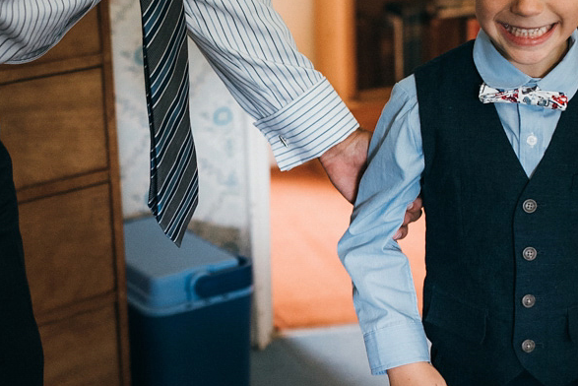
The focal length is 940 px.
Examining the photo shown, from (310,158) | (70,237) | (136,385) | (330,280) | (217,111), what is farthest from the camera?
(330,280)

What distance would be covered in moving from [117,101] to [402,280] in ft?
3.76

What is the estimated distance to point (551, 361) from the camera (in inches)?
43.2

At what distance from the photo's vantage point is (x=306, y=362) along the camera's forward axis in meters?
2.33

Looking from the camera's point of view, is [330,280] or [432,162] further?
[330,280]

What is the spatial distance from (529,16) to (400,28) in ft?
9.07

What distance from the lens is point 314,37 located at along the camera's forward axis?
3.94 meters

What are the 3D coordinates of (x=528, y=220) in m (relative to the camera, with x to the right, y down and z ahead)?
(0.26, 0.03, 1.07)

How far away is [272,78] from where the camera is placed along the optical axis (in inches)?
47.1

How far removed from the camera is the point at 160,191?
3.79 ft

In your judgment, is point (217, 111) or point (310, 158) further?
point (217, 111)

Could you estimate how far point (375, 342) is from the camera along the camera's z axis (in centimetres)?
110

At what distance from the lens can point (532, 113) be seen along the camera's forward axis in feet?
3.56

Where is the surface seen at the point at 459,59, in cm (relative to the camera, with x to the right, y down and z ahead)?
(20, -16, 113)

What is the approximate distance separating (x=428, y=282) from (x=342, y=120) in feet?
0.75

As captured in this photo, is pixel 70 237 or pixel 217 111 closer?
pixel 70 237

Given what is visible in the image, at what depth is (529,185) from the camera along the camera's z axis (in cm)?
107

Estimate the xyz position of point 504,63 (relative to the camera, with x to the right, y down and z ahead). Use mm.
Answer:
(243, -146, 1095)

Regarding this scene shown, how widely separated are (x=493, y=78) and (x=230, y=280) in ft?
2.95

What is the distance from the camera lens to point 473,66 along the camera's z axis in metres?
1.12

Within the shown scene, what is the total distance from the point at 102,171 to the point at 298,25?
7.81ft

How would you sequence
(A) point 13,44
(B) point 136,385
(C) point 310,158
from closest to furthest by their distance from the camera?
1. (A) point 13,44
2. (C) point 310,158
3. (B) point 136,385

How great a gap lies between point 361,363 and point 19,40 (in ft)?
4.98
